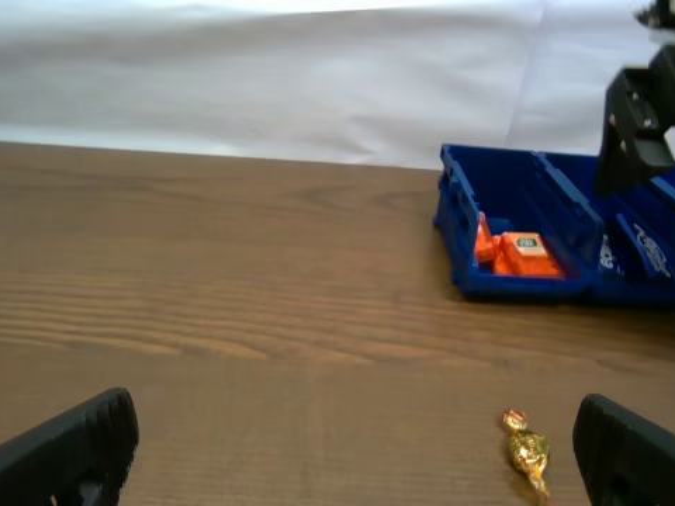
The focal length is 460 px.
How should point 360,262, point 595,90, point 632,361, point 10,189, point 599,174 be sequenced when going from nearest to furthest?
1. point 599,174
2. point 632,361
3. point 360,262
4. point 10,189
5. point 595,90

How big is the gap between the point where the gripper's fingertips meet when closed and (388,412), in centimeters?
20.7

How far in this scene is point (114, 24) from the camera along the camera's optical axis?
512mm

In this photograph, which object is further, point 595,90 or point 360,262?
point 595,90

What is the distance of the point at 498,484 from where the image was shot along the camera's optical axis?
0.253 m

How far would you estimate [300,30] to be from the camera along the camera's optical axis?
511 mm

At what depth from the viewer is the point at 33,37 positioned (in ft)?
1.714

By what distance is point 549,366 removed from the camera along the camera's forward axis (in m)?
0.330

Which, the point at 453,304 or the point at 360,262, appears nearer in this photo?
the point at 453,304

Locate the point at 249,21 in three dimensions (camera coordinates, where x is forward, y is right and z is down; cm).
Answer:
(50.7, -9.7, -25.7)

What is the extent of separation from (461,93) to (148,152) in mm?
403

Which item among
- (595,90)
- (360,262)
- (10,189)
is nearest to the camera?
(360,262)

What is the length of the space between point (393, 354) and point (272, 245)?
6.73 inches

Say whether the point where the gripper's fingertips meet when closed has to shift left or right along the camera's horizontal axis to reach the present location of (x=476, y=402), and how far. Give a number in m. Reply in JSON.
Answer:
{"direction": "right", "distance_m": 0.090}

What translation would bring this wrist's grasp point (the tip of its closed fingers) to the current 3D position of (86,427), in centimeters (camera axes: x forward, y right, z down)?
(-1.1, -4.9, -0.3)

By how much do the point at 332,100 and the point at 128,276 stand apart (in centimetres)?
31.4

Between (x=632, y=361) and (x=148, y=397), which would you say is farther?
(x=632, y=361)

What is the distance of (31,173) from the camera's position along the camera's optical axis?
53.2 cm

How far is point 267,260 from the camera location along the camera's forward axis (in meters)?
0.420

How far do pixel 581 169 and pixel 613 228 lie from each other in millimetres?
75

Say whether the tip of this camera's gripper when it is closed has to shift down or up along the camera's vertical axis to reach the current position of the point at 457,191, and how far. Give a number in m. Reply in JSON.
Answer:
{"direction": "up", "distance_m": 0.090}

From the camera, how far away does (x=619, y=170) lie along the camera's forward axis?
27.8 cm

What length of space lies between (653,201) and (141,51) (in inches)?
22.20

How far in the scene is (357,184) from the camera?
0.563 metres

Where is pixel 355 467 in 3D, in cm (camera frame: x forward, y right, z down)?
(25.8, 1.0, 12.2)

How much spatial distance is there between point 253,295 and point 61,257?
0.179 m

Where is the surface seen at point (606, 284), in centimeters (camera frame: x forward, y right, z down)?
(36.5, 22.0, 2.6)
